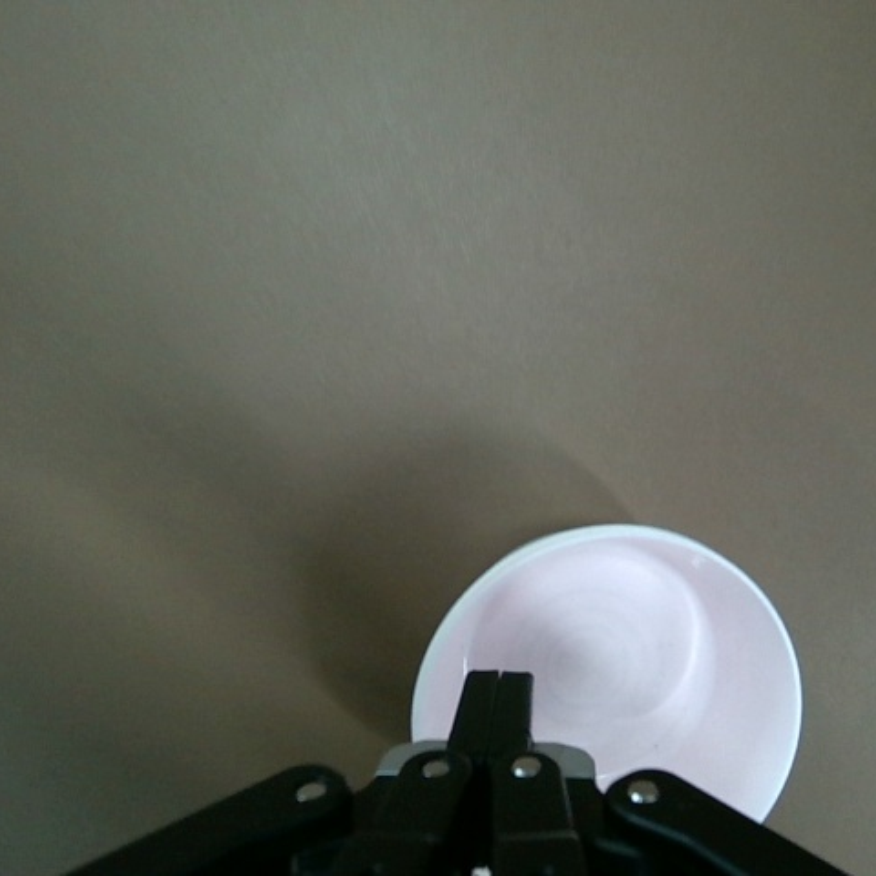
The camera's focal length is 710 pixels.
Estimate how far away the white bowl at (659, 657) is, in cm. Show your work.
True span: about 11.5 cm
Edge pixels: (449, 612), (799, 701)
Span in pixels = sqrt((799 - 449)^2 + (701 - 612)^2) = 361 px
Depth = focal length * true span / span in pixels = 710 * 11.5 / 361 = 22.6 cm
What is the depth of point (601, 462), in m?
0.252
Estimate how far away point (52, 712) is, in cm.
23.8
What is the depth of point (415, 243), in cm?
23.4
